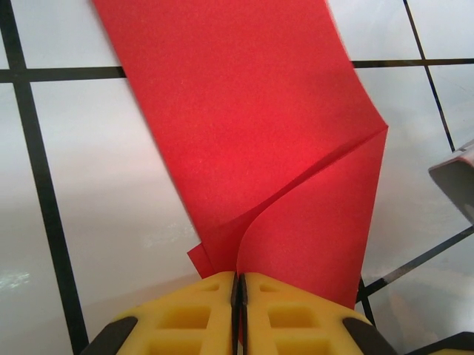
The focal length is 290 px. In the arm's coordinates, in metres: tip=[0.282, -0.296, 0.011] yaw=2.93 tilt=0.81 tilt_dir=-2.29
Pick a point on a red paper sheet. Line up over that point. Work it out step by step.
Red paper sheet: at (254, 101)
Where the gripper would land: (234, 284)
Gap right in the picture ≈ 0.006 m
Gap up in the picture ≈ 0.066 m
Picture right, in the arm's axes = (cos(yaw), sin(yaw)) = (cos(2.93), sin(2.93)) = (-0.978, 0.210)
Picture up, in the arm's axes = (-sin(yaw), cos(yaw)) = (-0.210, -0.978)
Move = gap right × picture right + gap up × picture up = 0.006 × (-0.978, 0.210) + 0.066 × (-0.210, -0.978) = (-0.020, -0.063) m
New position = tip + move = (0.282, -0.296) + (-0.020, -0.063) = (0.262, -0.359) m
Distance to move = √((-0.020)² + (-0.063)²) = 0.066 m
Lined up to begin with (within 0.02 m)? 0.066 ≥ 0.02, so no
